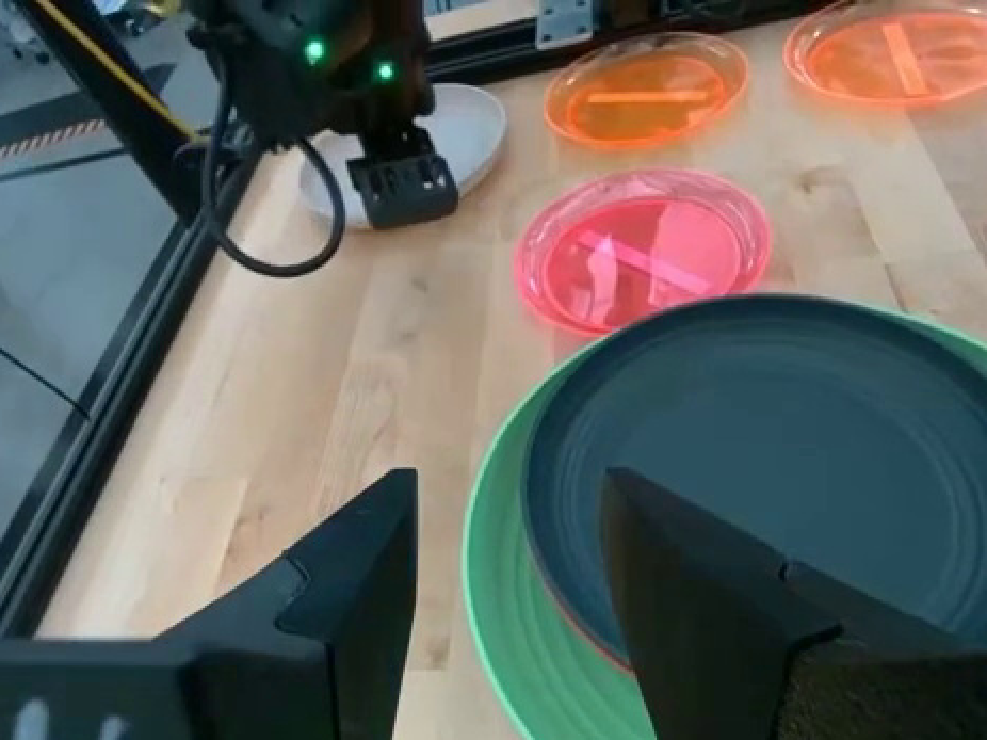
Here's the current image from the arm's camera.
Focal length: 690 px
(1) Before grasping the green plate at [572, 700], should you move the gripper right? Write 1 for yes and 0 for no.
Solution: 1
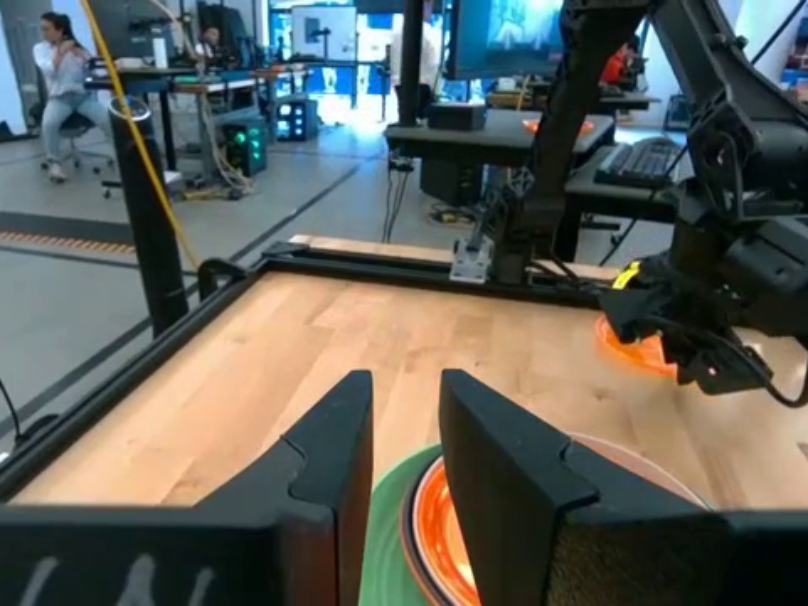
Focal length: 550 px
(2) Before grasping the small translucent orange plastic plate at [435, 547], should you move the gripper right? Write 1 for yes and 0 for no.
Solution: 1
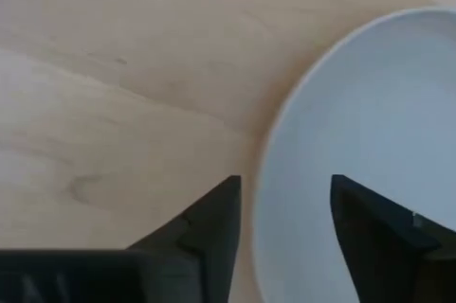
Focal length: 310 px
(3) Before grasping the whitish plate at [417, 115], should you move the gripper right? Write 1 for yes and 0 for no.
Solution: 1
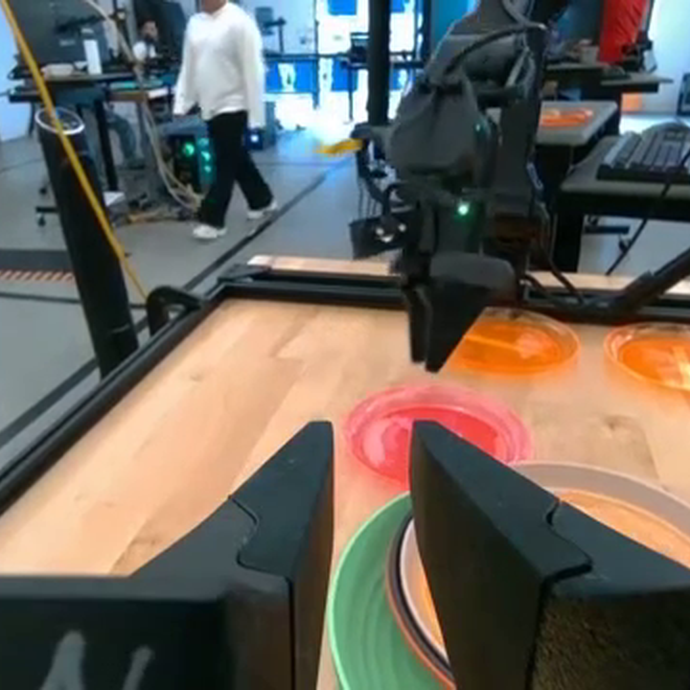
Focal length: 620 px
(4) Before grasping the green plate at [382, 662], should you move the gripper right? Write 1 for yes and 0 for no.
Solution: 1
